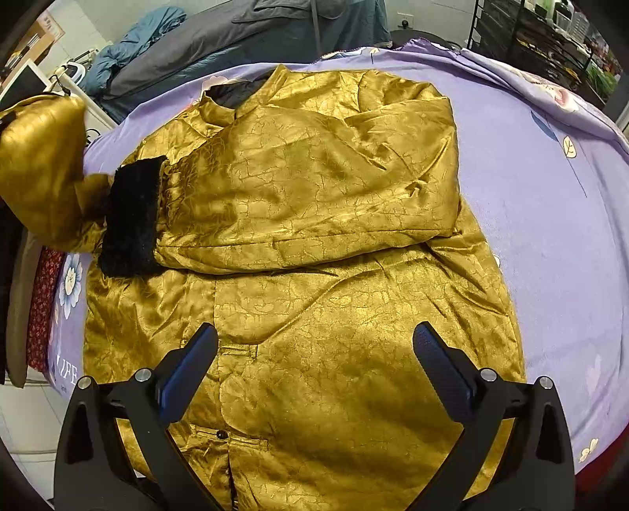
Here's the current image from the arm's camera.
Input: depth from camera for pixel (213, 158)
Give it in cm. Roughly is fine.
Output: Its depth is about 22cm.
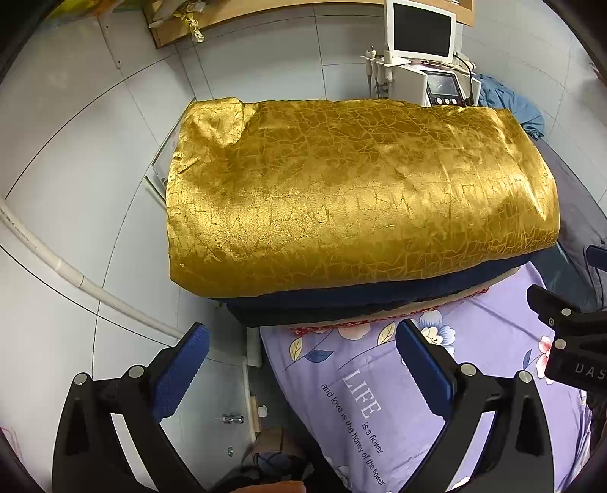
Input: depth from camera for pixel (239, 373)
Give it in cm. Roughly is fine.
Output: Its depth is about 107cm.
